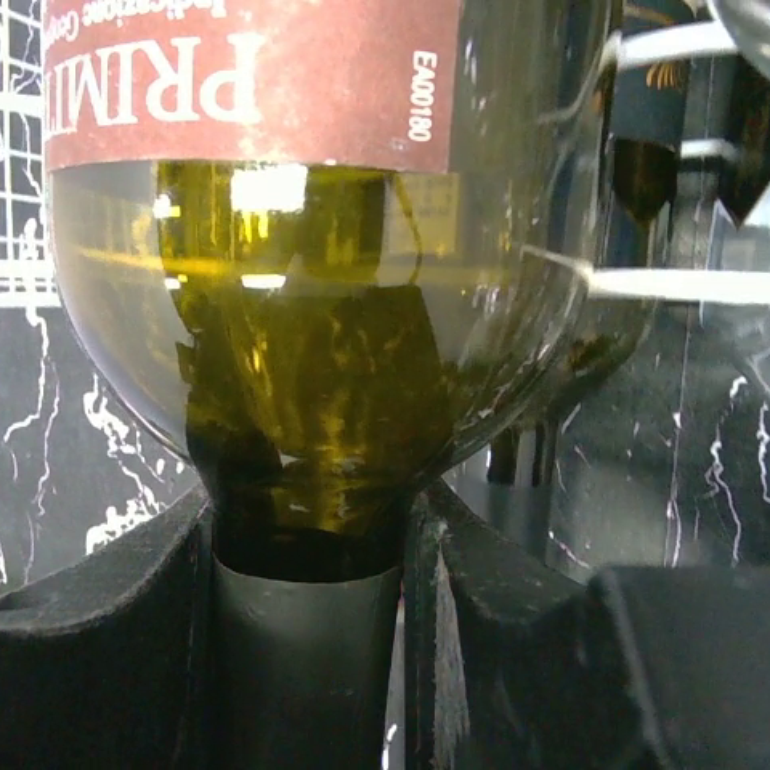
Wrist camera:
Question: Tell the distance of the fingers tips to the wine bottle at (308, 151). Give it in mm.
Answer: The fingertips are 93 mm from the wine bottle at (308, 151).

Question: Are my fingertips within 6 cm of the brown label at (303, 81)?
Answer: No

